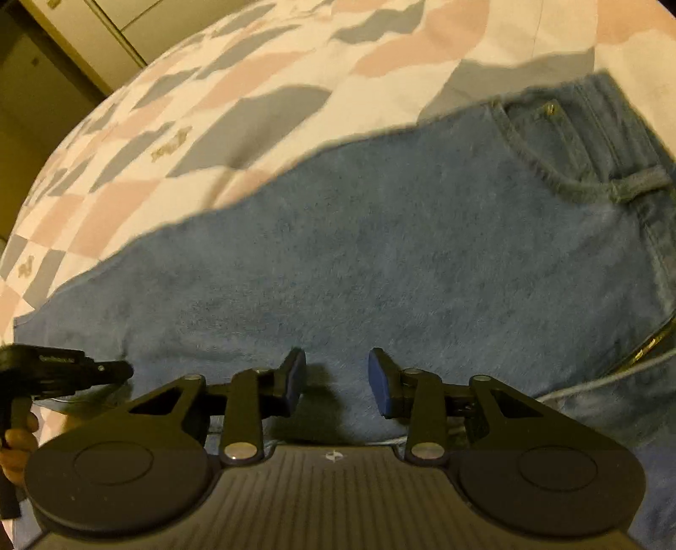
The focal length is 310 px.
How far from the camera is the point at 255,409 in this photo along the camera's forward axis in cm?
7.5

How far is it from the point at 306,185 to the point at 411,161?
0.255 ft

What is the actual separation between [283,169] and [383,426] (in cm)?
21.2

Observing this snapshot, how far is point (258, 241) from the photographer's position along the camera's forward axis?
0.215 m

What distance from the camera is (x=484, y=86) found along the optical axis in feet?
0.667

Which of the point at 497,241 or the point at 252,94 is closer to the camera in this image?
the point at 497,241

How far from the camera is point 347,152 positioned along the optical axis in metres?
0.227

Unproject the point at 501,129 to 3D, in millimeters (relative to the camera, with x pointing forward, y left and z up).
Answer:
(183, -116, 114)

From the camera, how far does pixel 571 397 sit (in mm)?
108

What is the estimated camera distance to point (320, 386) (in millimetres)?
155

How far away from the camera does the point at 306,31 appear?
14.72 inches

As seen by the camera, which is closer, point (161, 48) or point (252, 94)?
point (252, 94)

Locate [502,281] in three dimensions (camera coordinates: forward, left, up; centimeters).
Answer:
(14.9, -8.5, 0.5)

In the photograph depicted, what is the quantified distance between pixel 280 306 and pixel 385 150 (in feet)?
0.443

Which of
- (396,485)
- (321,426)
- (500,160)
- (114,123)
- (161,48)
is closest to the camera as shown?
(396,485)

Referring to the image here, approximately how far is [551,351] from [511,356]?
21 mm

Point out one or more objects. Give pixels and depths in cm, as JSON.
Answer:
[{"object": "checked bedspread", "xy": [253, 105], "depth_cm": 31.5}]

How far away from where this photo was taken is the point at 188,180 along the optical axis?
0.988ft
